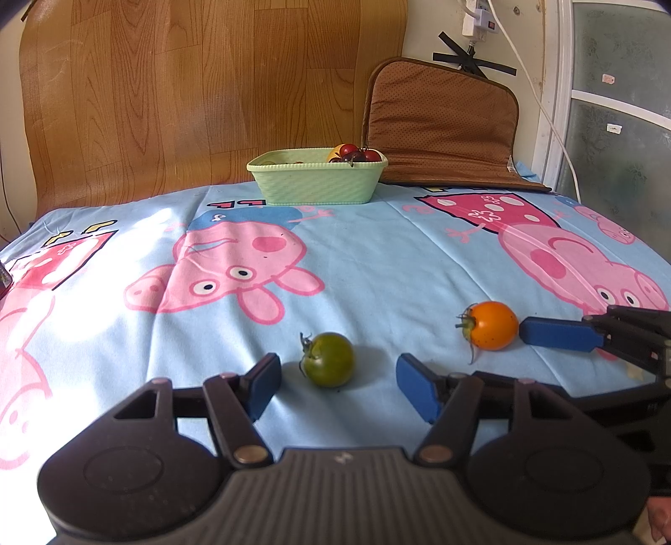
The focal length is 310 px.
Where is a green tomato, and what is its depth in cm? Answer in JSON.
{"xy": [328, 359], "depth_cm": 14.4}
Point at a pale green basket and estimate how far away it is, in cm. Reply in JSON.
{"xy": [318, 177], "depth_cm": 34.1}
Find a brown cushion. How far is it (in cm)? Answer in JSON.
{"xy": [440, 125], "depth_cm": 54.5}
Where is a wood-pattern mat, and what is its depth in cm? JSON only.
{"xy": [189, 96], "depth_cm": 40.9}
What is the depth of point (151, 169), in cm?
46.3
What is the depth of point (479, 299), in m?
0.216
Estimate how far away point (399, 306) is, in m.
0.207
